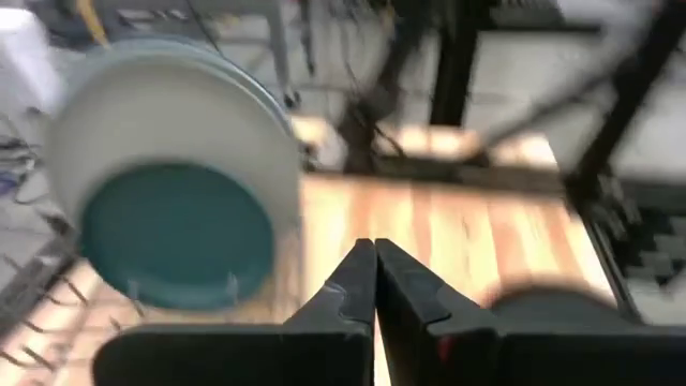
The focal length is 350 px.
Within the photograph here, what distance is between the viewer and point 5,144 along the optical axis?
2.224 meters

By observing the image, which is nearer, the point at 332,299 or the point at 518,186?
the point at 332,299

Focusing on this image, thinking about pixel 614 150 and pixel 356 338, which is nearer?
pixel 356 338

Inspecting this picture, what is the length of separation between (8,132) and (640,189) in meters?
3.321

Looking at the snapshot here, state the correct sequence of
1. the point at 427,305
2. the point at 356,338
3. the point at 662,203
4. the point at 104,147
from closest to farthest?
the point at 356,338 → the point at 427,305 → the point at 104,147 → the point at 662,203

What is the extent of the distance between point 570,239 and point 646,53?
0.263 metres

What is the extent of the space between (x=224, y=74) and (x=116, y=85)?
9.7 cm

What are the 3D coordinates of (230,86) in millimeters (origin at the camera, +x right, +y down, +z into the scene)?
(-110, -105, 331)

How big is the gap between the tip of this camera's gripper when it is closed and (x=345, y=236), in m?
0.424

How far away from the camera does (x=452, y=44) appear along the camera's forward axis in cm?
90.4

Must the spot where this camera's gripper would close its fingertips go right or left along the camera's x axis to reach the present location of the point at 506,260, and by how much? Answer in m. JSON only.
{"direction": "right", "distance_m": 0.218}

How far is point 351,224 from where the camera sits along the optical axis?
0.551 metres

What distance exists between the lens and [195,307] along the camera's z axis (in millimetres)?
405

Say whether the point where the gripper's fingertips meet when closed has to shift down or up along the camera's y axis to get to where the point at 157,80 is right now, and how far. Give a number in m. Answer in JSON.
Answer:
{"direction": "up", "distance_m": 0.128}

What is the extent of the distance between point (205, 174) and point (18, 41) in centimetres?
273.6

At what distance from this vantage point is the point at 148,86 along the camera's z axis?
325mm

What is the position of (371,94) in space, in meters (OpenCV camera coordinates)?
(0.037, -0.148, 0.507)

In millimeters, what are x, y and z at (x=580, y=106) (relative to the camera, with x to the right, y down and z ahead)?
(343, -131, 504)

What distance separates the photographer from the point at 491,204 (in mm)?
579

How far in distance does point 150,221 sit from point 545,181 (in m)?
0.588

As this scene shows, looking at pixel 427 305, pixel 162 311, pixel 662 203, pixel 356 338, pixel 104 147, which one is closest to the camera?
pixel 356 338

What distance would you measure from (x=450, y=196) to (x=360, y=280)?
1.799 ft

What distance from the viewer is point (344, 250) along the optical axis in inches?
20.12

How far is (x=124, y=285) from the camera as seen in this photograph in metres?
0.386

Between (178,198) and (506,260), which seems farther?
(506,260)

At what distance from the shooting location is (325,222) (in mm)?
555

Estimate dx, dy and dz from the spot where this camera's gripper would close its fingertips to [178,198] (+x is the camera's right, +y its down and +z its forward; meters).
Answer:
(-0.183, -0.016, 0.247)
